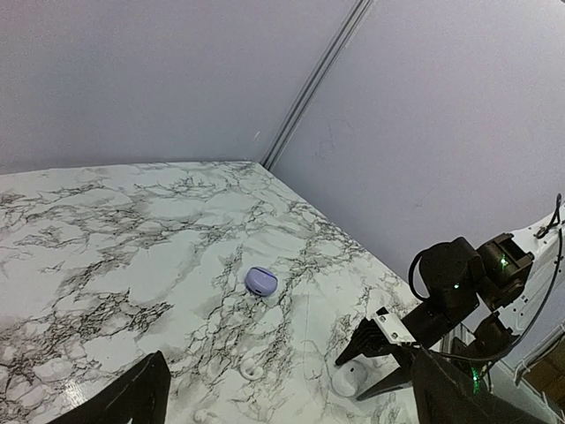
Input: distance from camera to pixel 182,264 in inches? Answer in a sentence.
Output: The estimated depth of pixel 182,264 from the camera is 15.7 inches.
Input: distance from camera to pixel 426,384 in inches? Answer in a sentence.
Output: The estimated depth of pixel 426,384 from the camera is 3.2 inches.
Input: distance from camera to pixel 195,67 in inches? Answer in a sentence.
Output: The estimated depth of pixel 195,67 from the camera is 20.5 inches.
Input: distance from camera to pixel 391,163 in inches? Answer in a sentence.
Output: The estimated depth of pixel 391,163 from the camera is 30.1 inches.
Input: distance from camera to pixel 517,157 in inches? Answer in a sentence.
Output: The estimated depth of pixel 517,157 from the camera is 22.9 inches.
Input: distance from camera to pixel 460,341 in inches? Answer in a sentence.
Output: The estimated depth of pixel 460,341 from the camera is 23.9 inches.
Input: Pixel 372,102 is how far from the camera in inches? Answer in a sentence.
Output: From the lens, pixel 372,102 is about 30.1 inches away.
